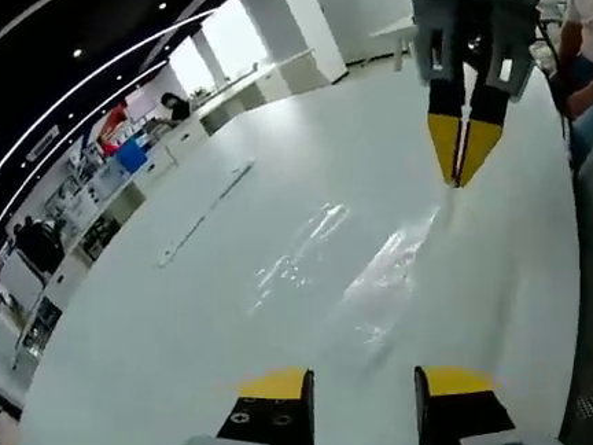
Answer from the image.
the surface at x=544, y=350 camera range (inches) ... 4.9
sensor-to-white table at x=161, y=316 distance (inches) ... 15.1
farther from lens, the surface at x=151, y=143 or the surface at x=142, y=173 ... surface at x=151, y=143
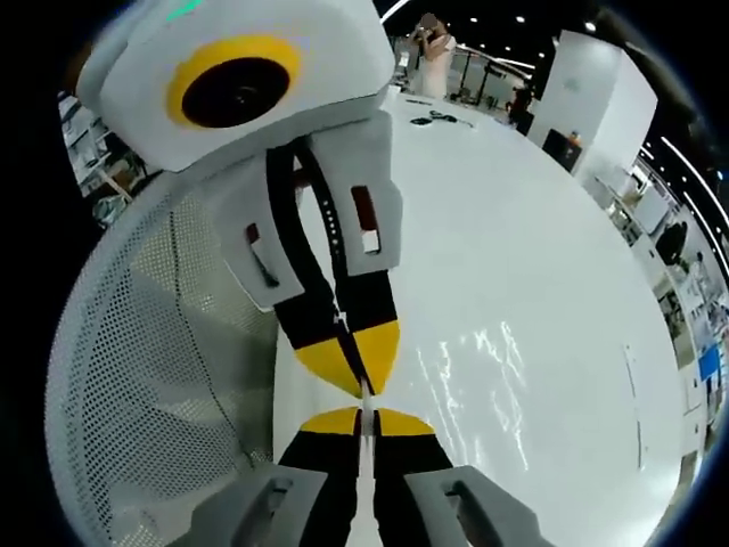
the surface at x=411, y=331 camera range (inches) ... 9.1
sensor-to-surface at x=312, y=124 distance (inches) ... 2.3
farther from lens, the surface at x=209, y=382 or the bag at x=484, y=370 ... bag at x=484, y=370
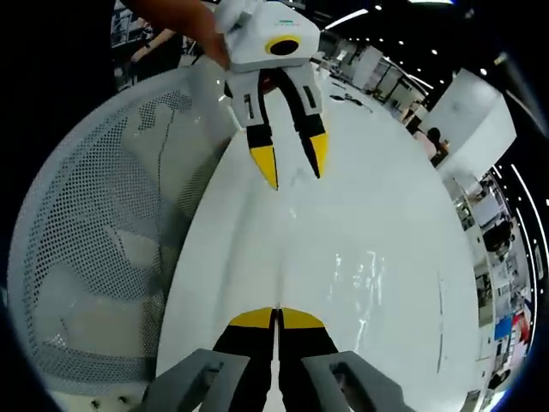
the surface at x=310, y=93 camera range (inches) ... 5.0
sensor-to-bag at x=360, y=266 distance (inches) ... 10.1
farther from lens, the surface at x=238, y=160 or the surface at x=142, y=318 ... surface at x=238, y=160
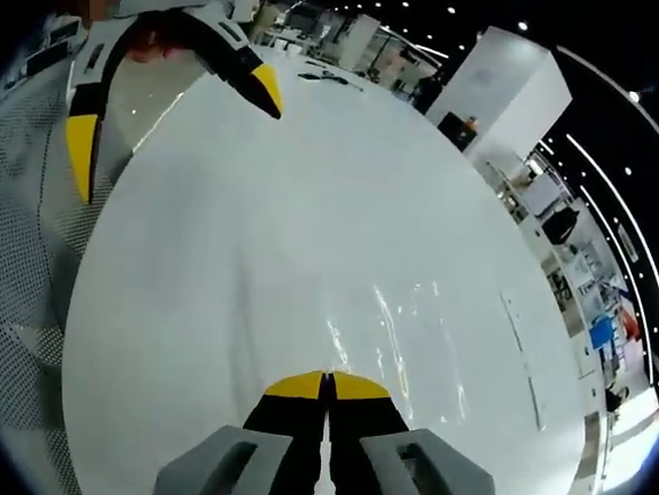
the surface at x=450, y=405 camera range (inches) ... 7.1
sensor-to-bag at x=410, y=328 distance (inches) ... 8.6
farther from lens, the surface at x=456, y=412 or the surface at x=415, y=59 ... surface at x=415, y=59
